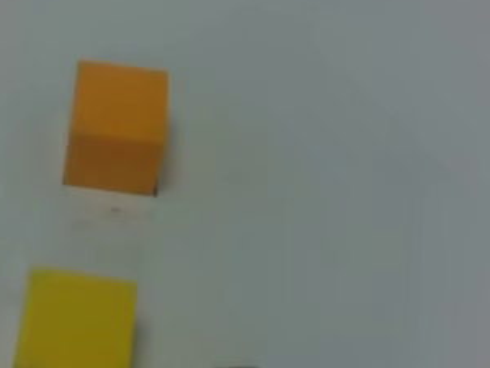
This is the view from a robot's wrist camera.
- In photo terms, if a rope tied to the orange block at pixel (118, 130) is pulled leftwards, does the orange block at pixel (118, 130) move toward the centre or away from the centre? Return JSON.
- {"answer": "away from the centre"}
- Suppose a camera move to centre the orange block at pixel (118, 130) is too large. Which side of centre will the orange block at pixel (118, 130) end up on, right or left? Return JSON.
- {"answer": "right"}
